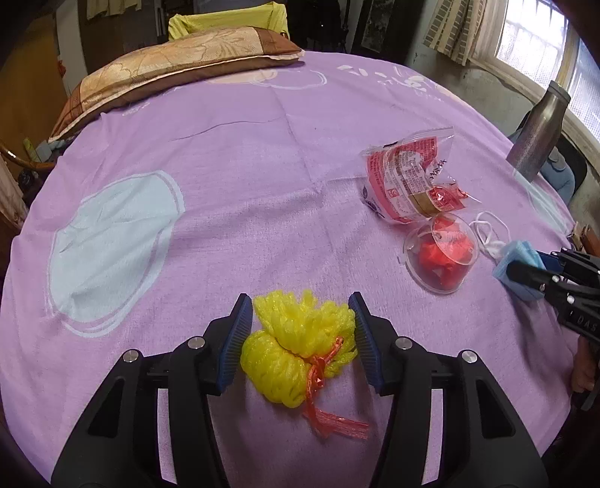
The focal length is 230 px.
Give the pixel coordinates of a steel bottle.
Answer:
[536, 131]

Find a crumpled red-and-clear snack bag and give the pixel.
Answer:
[405, 176]

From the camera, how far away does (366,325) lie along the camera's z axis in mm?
87

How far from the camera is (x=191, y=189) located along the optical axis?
17.6 centimetres

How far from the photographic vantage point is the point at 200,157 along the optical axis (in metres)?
0.201

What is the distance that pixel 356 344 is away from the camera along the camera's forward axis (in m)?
0.094

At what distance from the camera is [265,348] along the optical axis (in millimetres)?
87

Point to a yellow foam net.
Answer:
(296, 345)

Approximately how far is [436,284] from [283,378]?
0.118 m

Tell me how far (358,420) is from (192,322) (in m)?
0.107

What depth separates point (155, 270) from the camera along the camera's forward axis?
0.131 m

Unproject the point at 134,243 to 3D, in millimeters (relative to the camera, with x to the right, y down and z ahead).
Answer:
(-123, 3, 139)

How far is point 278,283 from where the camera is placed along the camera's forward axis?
0.135 metres

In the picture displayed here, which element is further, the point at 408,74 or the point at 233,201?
the point at 408,74

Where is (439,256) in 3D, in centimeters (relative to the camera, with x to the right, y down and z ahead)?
(8.8, 1.0, 12.8)

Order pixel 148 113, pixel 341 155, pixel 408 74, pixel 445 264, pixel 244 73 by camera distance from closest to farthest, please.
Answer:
1. pixel 445 264
2. pixel 341 155
3. pixel 148 113
4. pixel 244 73
5. pixel 408 74

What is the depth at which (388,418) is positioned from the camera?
92 mm

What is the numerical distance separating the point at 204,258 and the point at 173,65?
43.6cm

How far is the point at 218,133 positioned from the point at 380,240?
0.668 feet

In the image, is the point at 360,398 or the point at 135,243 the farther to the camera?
the point at 135,243
